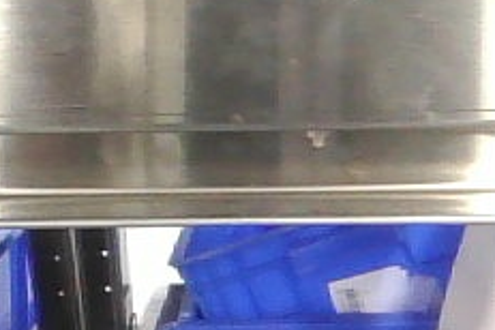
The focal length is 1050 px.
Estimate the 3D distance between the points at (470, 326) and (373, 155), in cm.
58.2
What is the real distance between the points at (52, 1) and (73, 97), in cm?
2.9
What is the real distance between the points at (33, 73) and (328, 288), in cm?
68.2
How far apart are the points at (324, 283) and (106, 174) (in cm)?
63.4
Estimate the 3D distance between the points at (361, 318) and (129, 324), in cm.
41.3
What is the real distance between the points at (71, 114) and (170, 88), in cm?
3.1
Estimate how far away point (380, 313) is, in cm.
96.9
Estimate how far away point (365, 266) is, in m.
0.96
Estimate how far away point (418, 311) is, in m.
0.96
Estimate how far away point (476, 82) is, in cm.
31.3
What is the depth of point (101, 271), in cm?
126.4
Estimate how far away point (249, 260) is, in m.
0.96
